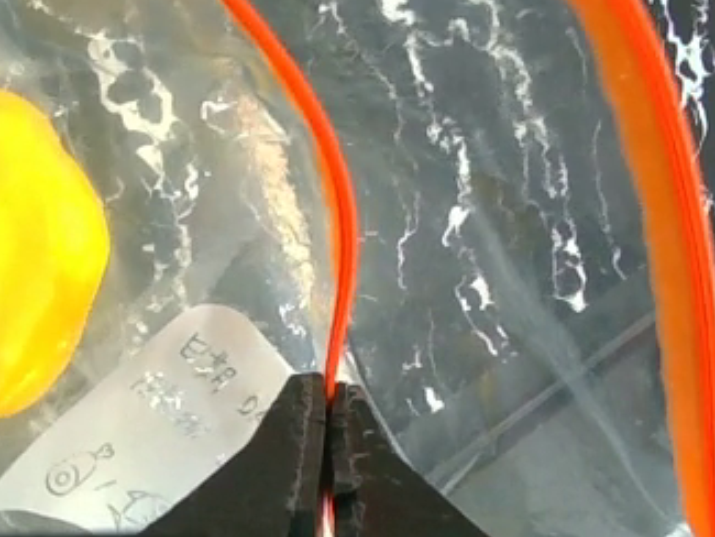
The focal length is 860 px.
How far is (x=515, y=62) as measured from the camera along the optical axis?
0.414m

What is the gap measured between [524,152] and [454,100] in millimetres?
51

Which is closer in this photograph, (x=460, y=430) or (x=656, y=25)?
(x=460, y=430)

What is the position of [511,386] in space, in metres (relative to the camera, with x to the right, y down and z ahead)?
(0.077, 0.059, 0.429)

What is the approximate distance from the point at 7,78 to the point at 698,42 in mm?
382

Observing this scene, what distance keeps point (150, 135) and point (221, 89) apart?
0.033 meters

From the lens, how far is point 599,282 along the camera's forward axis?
1.512ft

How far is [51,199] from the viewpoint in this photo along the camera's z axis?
0.254 m

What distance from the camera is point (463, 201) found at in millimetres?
402

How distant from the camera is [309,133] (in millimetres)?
353

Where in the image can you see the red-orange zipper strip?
(322,137)

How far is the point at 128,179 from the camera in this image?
0.315 metres

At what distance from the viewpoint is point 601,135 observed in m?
0.452

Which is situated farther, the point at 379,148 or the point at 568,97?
the point at 568,97

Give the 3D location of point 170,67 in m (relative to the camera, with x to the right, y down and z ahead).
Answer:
(-0.069, -0.074, 0.317)

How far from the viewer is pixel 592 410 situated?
0.466 meters

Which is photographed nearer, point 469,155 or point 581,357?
point 469,155

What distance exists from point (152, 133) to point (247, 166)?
0.040 meters
